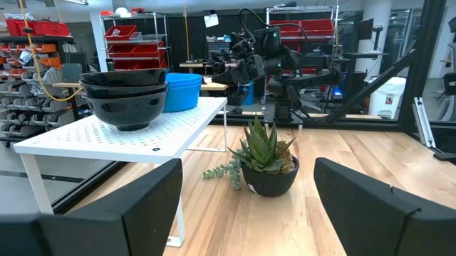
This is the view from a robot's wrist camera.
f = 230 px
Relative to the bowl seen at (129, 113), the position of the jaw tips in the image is lower.
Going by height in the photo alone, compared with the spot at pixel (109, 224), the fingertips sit higher.
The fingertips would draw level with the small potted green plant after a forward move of 9 in.
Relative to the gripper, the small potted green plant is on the right.
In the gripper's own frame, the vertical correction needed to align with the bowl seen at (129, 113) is 1 in down.
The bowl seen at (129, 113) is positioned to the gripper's left.
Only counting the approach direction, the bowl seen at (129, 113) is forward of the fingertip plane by 8 in.
